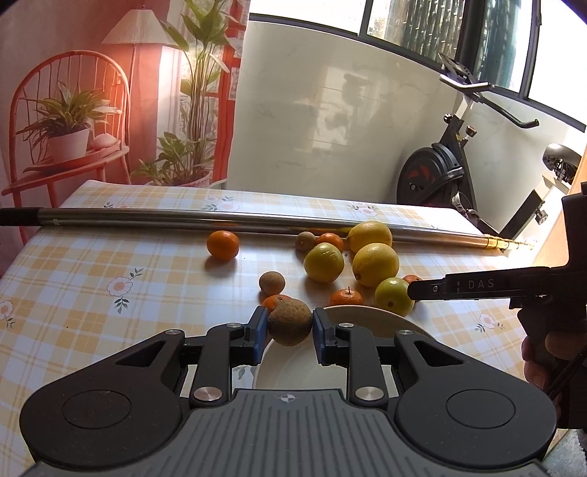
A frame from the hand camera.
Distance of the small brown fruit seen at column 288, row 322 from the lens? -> roughly 137 mm
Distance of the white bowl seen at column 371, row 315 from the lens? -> roughly 267 mm
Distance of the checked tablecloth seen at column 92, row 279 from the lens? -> roughly 262 mm
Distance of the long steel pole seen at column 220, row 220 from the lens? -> roughly 371 mm
